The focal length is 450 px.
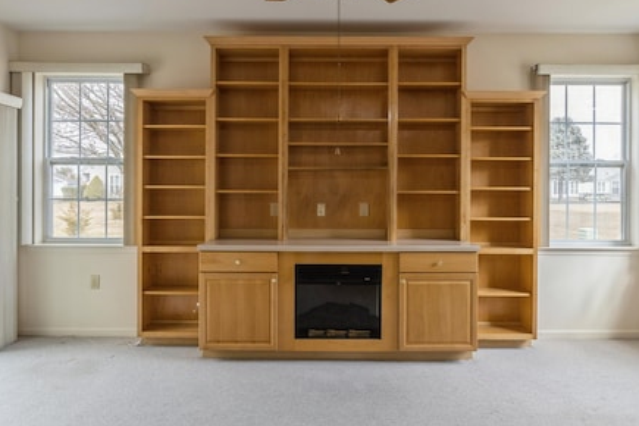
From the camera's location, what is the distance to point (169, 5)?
352cm

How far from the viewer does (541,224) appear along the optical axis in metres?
4.08

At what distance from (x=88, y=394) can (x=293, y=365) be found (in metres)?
1.39

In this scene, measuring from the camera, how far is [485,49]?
13.5 ft

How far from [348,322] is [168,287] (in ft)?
5.65

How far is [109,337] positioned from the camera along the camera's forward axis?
416 cm

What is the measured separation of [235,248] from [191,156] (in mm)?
1025

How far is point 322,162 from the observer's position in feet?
13.5

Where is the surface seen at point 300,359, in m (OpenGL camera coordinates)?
(-0.15, -1.15, -3.63)

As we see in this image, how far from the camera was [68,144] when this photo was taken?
4218 millimetres

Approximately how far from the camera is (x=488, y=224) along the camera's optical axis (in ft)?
13.7

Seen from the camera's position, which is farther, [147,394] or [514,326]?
[514,326]

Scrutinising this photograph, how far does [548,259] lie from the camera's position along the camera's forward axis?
413 centimetres

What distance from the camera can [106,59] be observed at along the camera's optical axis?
412 cm

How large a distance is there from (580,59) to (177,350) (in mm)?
4389

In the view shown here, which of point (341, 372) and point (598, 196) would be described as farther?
point (598, 196)

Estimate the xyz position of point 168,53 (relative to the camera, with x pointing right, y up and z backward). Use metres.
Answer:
(-1.38, 1.46, -4.13)

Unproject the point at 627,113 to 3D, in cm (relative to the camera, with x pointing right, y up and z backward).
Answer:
(285, 92, -412)

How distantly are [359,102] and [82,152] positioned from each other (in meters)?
2.59

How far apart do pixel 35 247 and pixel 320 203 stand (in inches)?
103

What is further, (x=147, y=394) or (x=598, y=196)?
(x=598, y=196)
